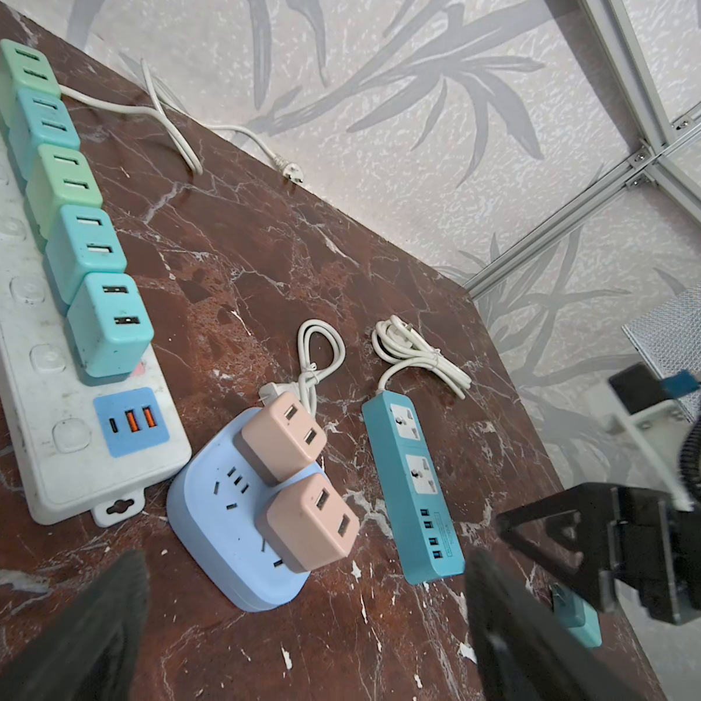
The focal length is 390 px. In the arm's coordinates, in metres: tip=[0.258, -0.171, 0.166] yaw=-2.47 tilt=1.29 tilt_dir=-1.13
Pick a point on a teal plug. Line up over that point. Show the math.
Teal plug: at (107, 317)
Where the gripper would land: (91, 656)
Error right in the picture ≈ -0.056 m, after correcting for the viewing angle (in raw pixels, the point is right of the landing spot)
Error up in the picture ≈ 0.116 m
Picture right, in the arm's axes = (cos(yaw), sin(yaw)) = (cos(-2.47), sin(-2.47)) = (-0.783, -0.622)
Picture up, in the arm's axes = (-sin(yaw), cos(yaw)) = (0.622, -0.783)
Move = error right × picture right + error up × picture up = -0.056 × (-0.783, -0.622) + 0.116 × (0.622, -0.783) = (0.116, -0.056) m
Target = tip + move = (0.258, -0.171) + (0.116, -0.056) = (0.374, -0.227) m
Distance to move = √(0.116² + (-0.056)²) = 0.129 m
Lined up already (within 0.02 m)? 0.129 ≥ 0.02, so no
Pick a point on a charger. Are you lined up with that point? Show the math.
Charger: at (422, 527)
Where the gripper would land: (91, 656)
Error right in the picture ≈ 0.226 m
Error up in the picture ≈ 0.093 m
Picture right, in the arm's axes = (cos(yaw), sin(yaw)) = (cos(-2.47), sin(-2.47)) = (-0.783, -0.622)
Picture up, in the arm's axes = (-sin(yaw), cos(yaw)) = (0.622, -0.783)
Move = error right × picture right + error up × picture up = 0.226 × (-0.783, -0.622) + 0.093 × (0.622, -0.783) = (-0.119, -0.213) m
Target = tip + move = (0.258, -0.171) + (-0.119, -0.213) = (0.139, -0.384) m
Distance to move = √((-0.119)² + (-0.213)²) = 0.244 m
Lined up (within 0.02 m)? 0.244 ≥ 0.02, so no
